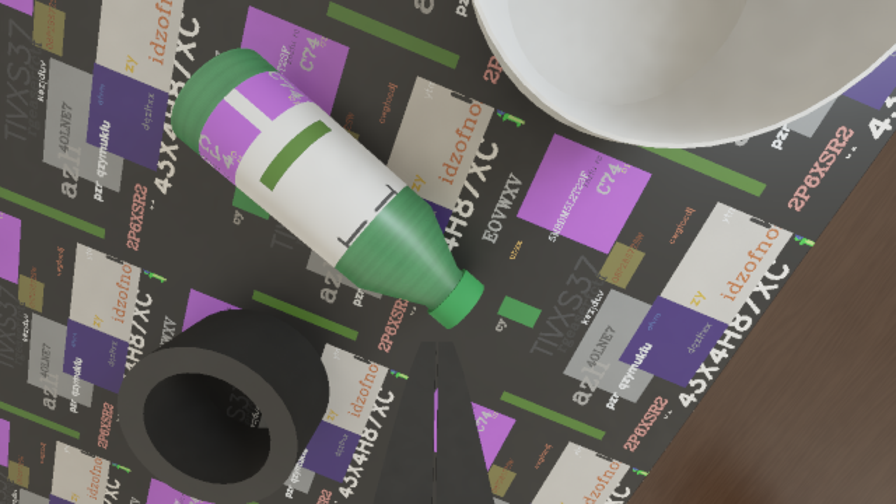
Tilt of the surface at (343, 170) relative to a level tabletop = 44°
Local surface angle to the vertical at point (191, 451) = 0°
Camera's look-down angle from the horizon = 72°
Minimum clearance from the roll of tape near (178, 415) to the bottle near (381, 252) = 2.8 in
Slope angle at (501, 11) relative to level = 63°
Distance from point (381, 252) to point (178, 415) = 7.5 in
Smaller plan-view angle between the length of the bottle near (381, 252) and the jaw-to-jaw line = 40°
